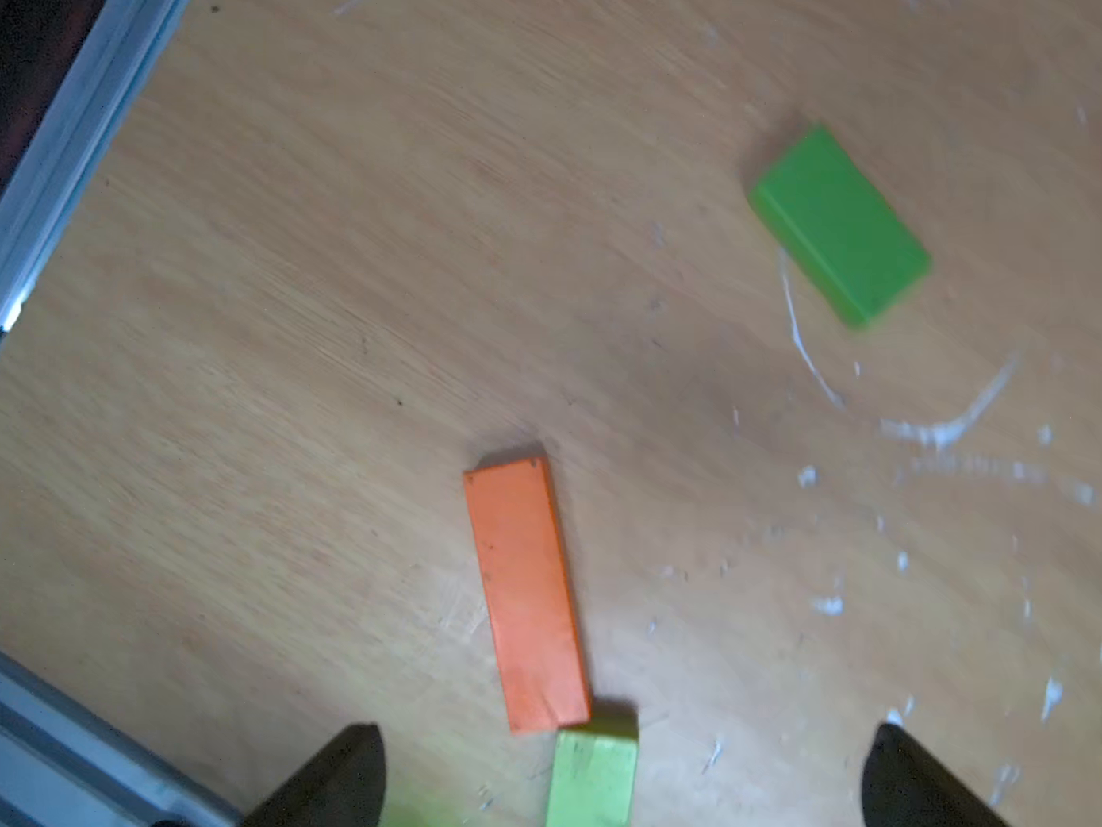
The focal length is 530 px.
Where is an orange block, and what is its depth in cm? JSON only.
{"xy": [510, 498], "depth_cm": 18.6}
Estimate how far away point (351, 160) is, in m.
0.196
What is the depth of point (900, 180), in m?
0.194
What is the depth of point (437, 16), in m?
0.194
